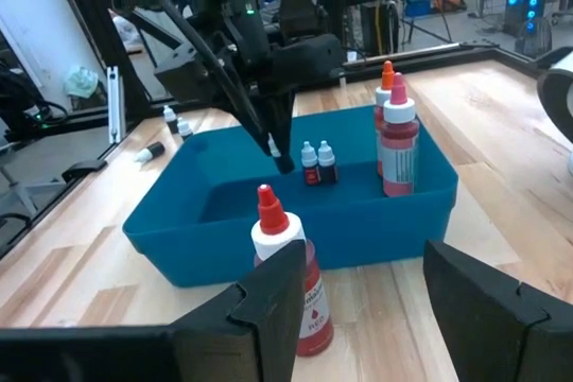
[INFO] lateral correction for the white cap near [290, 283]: left
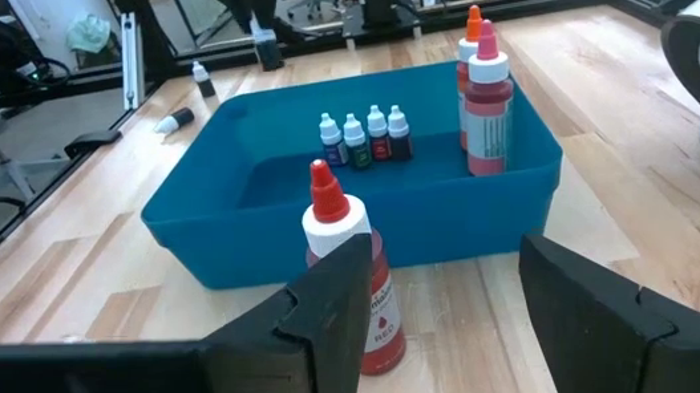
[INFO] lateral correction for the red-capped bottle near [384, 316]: left
